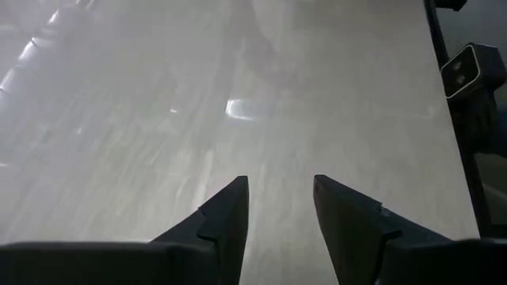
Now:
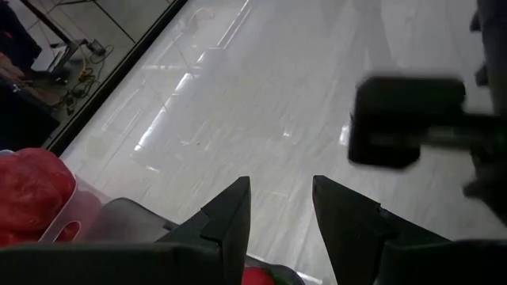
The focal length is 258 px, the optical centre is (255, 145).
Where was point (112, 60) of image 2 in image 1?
out of view
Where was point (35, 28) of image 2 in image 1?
out of view
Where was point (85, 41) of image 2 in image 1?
out of view
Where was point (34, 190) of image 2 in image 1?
out of view
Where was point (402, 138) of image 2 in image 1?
moved
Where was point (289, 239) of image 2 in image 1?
hidden
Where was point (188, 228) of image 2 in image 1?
on the gripper
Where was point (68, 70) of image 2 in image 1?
out of view
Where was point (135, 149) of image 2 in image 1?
out of view
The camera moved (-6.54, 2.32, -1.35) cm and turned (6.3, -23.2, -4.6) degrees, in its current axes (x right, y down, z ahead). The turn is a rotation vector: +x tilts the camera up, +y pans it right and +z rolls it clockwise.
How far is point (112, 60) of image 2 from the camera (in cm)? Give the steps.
In image 1: out of view, so can't triangulate
Estimated depth ≈ 250.6 cm
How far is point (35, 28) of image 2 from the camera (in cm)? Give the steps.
In image 1: out of view, so can't triangulate
Estimated depth ≈ 262.4 cm
